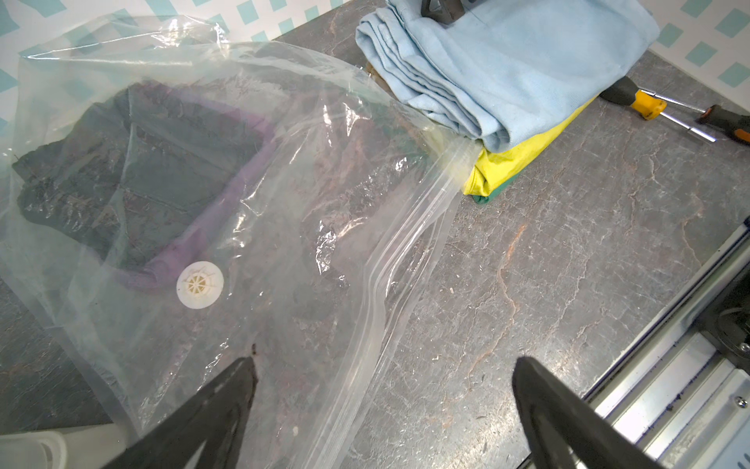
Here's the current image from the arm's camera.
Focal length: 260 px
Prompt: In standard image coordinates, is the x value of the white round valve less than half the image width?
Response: yes

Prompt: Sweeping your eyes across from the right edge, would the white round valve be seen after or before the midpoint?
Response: after

